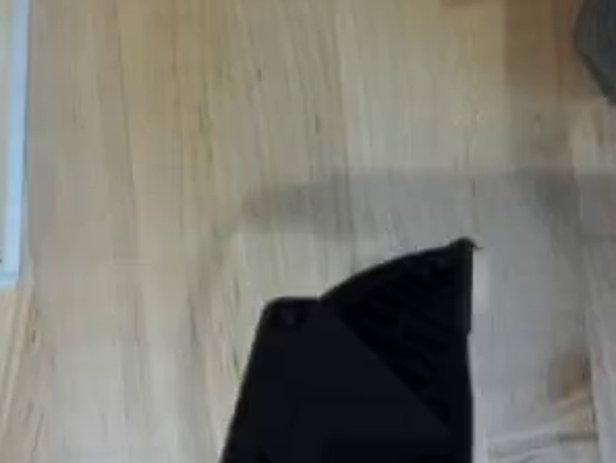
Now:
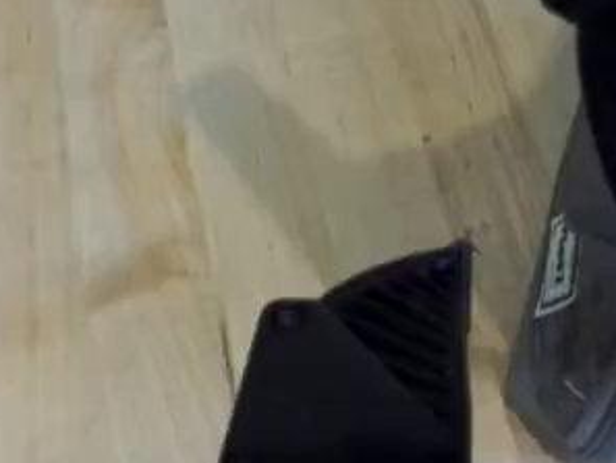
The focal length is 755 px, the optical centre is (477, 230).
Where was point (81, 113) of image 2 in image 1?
out of view
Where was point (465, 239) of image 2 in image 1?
out of view
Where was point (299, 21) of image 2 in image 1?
out of view
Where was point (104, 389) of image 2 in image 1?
out of view
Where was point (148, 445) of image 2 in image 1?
[261, 16]
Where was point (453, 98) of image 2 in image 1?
out of view
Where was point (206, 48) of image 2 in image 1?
out of view
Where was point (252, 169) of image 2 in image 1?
out of view
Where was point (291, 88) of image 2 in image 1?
out of view
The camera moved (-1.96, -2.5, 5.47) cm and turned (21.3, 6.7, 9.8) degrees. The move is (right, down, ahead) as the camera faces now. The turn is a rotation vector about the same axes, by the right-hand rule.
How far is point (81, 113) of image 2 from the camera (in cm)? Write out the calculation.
Match in image 1: out of view, so can't triangulate
Depth by eye ≈ 31.3 cm
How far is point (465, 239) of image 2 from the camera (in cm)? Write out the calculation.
Match in image 1: out of view, so can't triangulate
Depth by eye ≈ 29.8 cm
